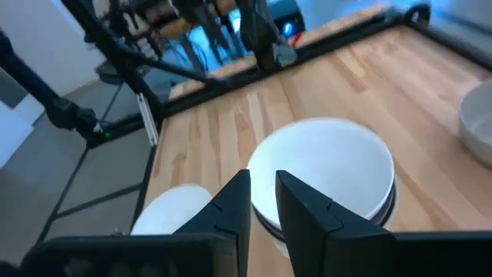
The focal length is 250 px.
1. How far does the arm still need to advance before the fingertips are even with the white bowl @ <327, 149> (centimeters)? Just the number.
18.9
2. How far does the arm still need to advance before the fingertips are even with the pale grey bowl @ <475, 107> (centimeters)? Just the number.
27.2
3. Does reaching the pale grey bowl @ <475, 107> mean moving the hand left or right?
right
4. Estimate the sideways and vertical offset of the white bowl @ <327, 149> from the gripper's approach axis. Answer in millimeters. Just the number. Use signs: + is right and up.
92, -68
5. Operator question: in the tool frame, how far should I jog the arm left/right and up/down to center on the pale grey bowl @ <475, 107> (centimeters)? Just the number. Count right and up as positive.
34.0, -3.4
